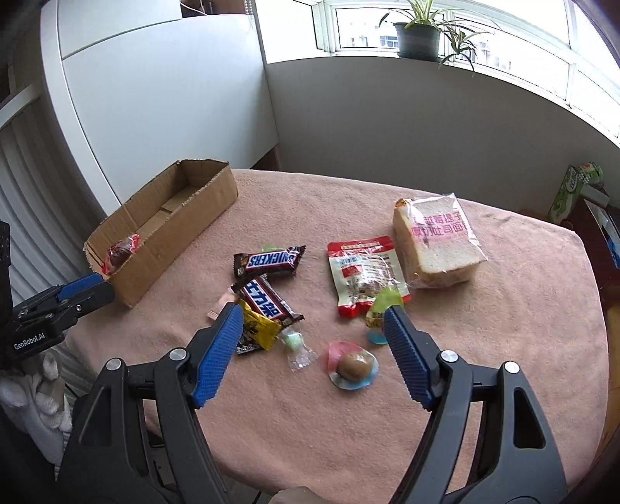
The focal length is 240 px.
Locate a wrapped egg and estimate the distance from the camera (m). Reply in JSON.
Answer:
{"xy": [353, 366], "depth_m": 0.174}

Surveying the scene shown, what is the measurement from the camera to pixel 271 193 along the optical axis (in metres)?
0.380

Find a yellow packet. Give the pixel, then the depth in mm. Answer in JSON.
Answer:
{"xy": [260, 330], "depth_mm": 203}

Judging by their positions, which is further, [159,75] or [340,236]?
[159,75]

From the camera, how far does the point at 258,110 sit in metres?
0.702

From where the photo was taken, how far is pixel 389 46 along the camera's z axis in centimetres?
98.4

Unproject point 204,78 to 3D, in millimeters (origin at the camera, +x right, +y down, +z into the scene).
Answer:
(-273, -424, 457)

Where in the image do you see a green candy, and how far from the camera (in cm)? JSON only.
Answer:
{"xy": [293, 341], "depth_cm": 20.0}

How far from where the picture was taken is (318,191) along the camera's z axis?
0.371m

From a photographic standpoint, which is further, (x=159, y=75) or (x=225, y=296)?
(x=159, y=75)

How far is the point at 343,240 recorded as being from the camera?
11.55 inches

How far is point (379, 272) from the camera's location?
24.5 cm

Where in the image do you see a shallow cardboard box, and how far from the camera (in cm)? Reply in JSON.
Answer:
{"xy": [186, 217], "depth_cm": 29.6}

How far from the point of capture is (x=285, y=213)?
34.2 centimetres

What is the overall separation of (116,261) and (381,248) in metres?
0.394

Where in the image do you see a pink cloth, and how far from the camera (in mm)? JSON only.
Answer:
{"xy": [504, 349], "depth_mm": 163}

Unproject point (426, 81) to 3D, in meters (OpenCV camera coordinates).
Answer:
(0.336, -0.477, 0.519)

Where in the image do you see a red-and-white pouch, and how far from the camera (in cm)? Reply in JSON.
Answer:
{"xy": [364, 271], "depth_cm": 24.2}

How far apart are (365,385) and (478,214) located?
292 millimetres

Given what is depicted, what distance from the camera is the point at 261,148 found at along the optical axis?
780 millimetres

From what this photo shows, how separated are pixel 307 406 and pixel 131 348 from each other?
0.720 ft

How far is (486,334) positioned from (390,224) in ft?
0.608
